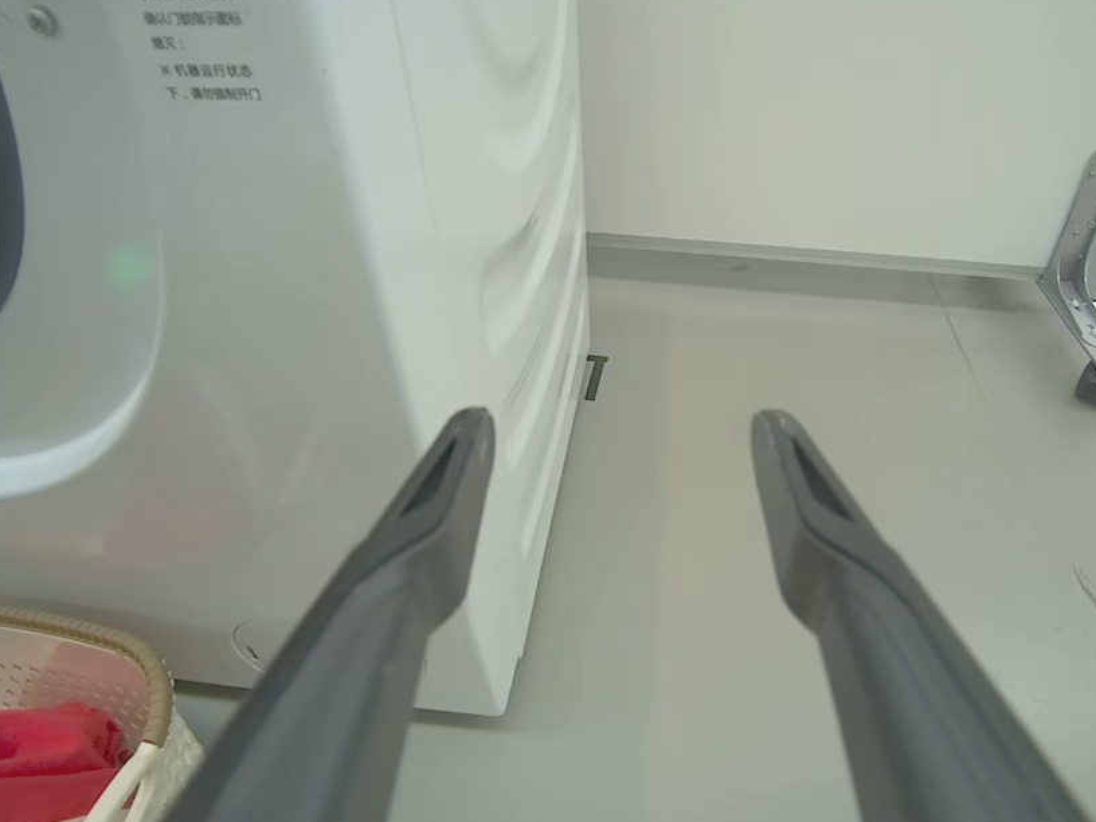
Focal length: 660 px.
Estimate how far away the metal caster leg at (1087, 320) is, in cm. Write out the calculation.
Physical size ~ 24.7 cm
Edge pixels: (1079, 185), (1093, 405)
Apparent size = sqrt((1093 - 1079)**2 + (405 - 185)**2) = 220 px
Depth = focal length * physical size / apparent size = 660 * 24.7 / 220 = 74.1 cm
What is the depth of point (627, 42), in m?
0.685
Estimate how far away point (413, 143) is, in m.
0.243
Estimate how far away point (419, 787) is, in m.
0.431
